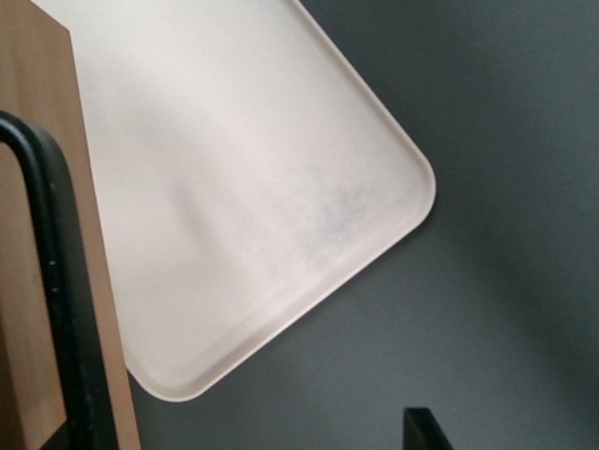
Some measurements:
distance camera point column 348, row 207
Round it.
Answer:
0.37 metres or so.
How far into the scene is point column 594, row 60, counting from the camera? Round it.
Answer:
About 0.36 metres from the camera.
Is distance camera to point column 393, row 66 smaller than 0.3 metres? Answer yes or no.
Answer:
no
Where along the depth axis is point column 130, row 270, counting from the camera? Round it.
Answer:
Depth: 0.38 metres.
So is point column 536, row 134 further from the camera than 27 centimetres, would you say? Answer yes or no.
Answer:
yes
